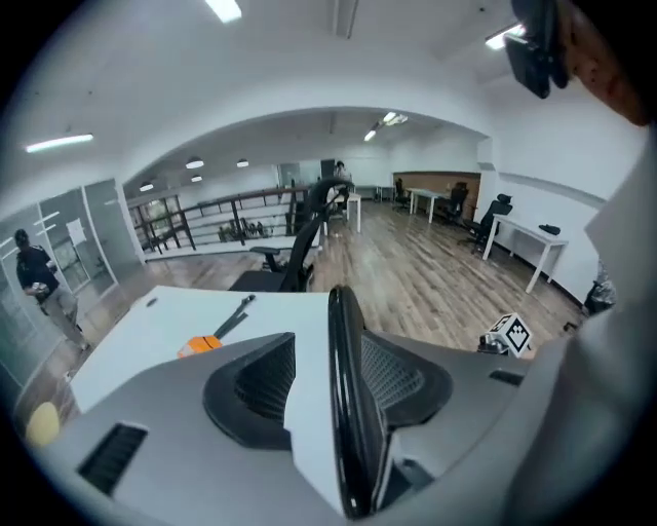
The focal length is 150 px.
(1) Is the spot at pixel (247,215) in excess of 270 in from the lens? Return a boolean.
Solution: False
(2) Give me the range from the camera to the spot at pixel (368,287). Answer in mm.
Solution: About 1672 mm.
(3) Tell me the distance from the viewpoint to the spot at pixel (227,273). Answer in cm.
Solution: About 211.4 cm.
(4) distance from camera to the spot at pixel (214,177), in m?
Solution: About 4.002 m.
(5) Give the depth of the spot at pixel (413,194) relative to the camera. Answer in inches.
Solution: About 172.2 in.
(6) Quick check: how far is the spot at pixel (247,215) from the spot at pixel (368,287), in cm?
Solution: About 262.0 cm.
